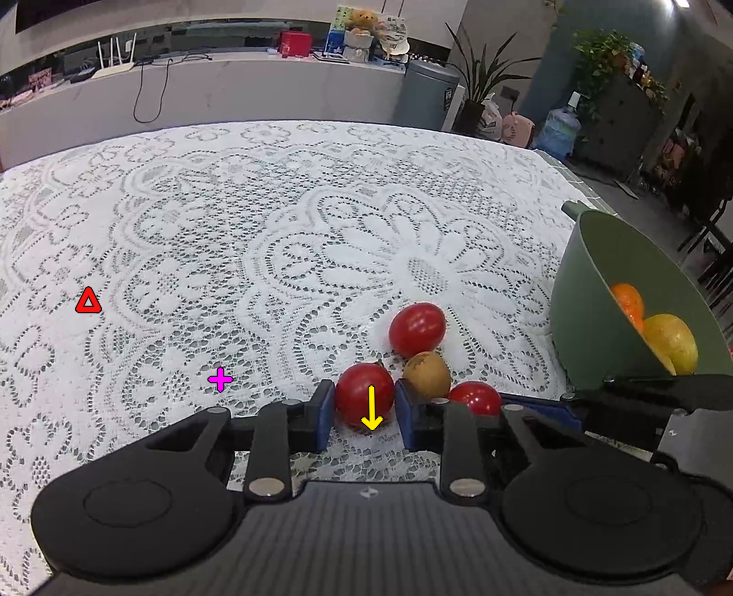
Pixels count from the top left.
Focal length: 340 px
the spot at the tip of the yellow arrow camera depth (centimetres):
16
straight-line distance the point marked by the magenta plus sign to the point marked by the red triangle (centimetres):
11
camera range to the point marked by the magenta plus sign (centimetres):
16
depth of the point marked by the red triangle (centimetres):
17
